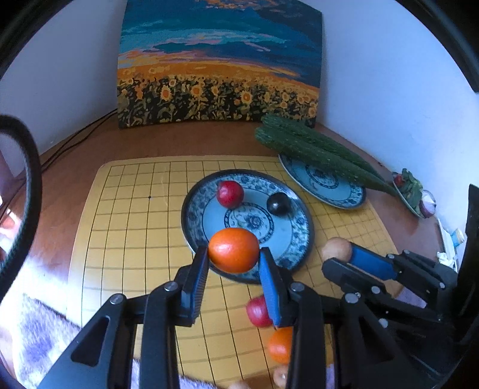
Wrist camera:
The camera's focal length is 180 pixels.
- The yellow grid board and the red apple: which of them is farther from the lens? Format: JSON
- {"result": "yellow grid board"}
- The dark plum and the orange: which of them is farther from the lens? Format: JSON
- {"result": "dark plum"}
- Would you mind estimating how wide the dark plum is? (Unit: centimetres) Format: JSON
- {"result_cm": 2.9}
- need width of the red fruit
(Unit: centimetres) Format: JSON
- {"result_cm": 3.0}
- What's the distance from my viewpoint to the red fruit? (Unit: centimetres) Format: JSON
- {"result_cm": 19.1}
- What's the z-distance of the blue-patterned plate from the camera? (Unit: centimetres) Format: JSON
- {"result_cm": 18.6}
